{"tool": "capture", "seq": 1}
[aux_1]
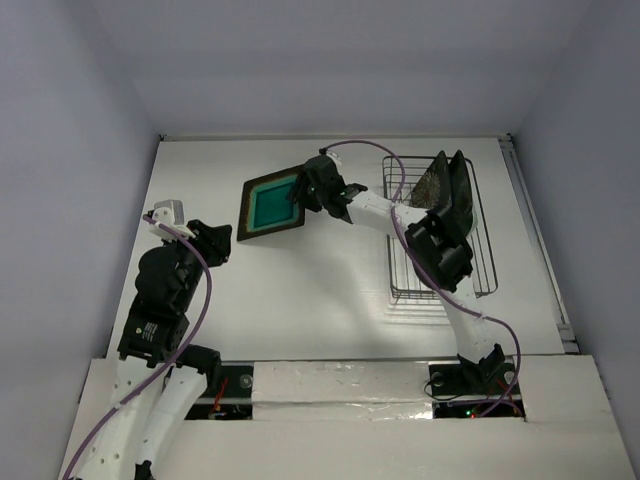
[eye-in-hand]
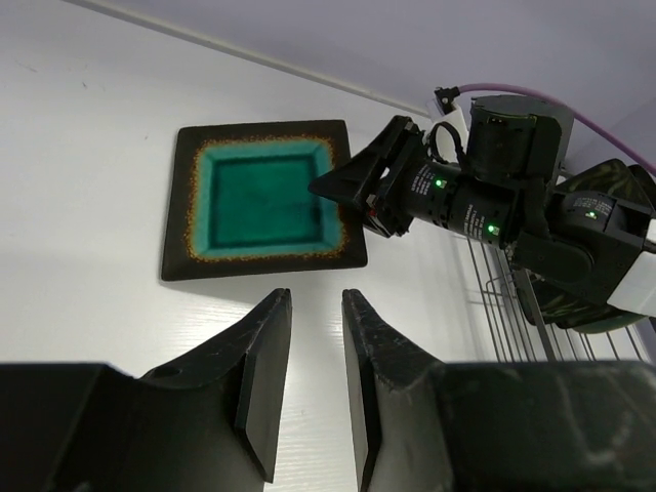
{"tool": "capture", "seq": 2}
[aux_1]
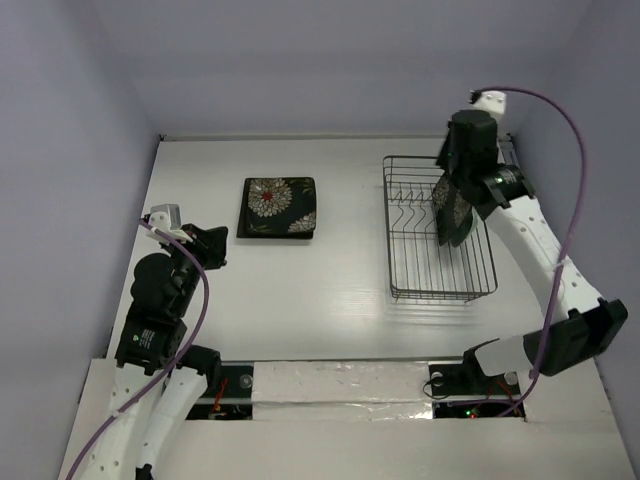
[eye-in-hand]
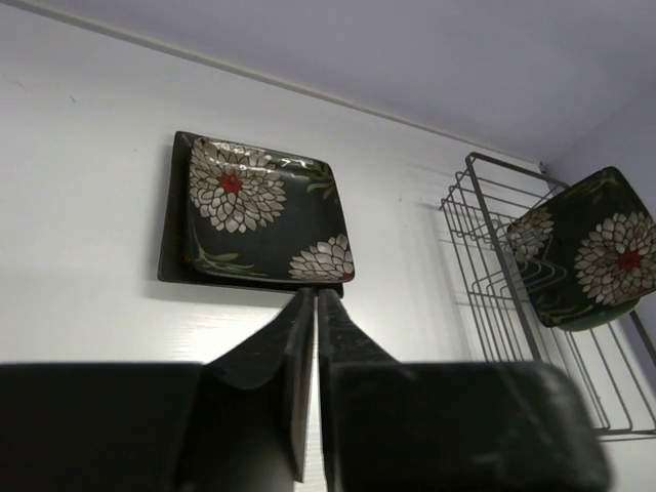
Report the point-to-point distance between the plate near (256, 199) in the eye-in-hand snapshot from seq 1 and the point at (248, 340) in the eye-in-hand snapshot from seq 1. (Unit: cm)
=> ~34.8 cm
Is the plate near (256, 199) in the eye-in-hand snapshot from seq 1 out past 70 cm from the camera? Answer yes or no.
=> No
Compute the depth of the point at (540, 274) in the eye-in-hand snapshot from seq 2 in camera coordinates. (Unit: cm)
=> Roughly 61.6 cm from the viewpoint.
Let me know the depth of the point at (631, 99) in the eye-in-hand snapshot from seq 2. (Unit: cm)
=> About 81.2 cm from the camera.
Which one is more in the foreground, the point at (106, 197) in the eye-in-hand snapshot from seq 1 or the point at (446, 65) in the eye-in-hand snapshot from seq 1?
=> The point at (106, 197) in the eye-in-hand snapshot from seq 1 is closer.
